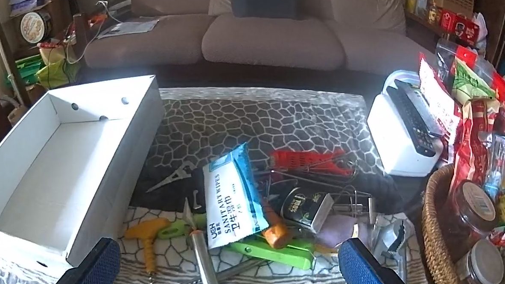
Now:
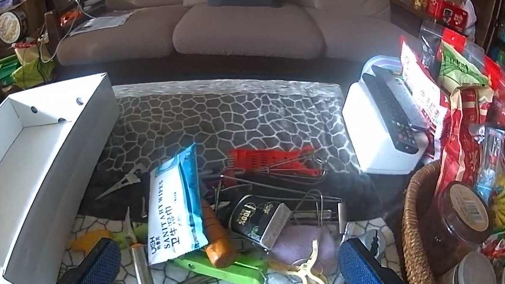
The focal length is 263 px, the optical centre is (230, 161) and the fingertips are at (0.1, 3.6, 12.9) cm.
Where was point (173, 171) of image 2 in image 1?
[229, 166]
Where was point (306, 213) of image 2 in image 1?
[342, 206]
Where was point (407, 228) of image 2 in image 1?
[427, 218]
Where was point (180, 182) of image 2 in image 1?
[237, 176]
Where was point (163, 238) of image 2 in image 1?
[223, 224]
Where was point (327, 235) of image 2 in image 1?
[361, 224]
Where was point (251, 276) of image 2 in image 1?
[303, 256]
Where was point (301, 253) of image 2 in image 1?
[341, 238]
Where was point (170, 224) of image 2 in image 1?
[229, 212]
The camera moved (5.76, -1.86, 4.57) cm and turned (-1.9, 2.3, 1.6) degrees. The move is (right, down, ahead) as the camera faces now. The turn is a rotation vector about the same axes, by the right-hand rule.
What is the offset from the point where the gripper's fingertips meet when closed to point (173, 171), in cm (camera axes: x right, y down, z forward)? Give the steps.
In image 1: (229, 166)
Lens distortion: small
Without the rotation = (229, 166) rotated by (1.9, -2.3, -1.6) degrees = (218, 157)
Parallax in x = 218 - 173 = 45 px
Pixels from centre = 218 - 230 = -12 px
Depth = (focal length * move right - pixels from centre * move ahead) / parallax = (263 * 5.76 - (-12) * 4.57) / 45 = (1514.88 - (-54.84)) / 45 = 1569.72 / 45 = 34.9 cm
Right of the camera = (x - centre x) * depth / focal length = (173 - 230) * 34.9 / 263 = -7.6 cm
Down from the camera = (y - centre y) * depth / focal length = (171 - 161) * 34.9 / 263 = 1.3 cm
Offset = (right, down, depth) - fingertips = (-7.6, 1.3, 34.9) - (0.1, 3.6, 12.9) = (-7.7, -2.3, 22.0) cm
Would closing now pinch that exact spot? no
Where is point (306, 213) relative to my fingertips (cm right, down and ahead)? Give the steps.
In image 1: (342, 206)
Lens distortion: too large to triangulate
Estimated depth: about 35.0 cm
Right of the camera: about 10.6 cm
Down from the camera: about 7.2 cm
Offset = (right, down, depth) - fingertips = (10.6, 7.2, 35.0) - (0.1, 3.6, 12.9) = (10.5, 3.6, 22.1) cm
Would closing now pinch that exact spot? no
